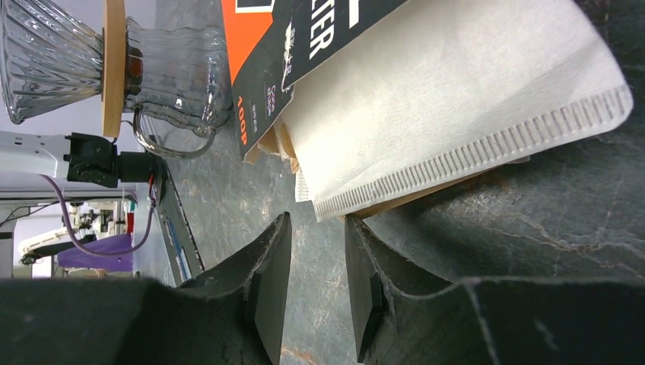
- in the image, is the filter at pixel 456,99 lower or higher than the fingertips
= higher
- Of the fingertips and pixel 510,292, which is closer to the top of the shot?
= the fingertips
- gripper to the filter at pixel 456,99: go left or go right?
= right
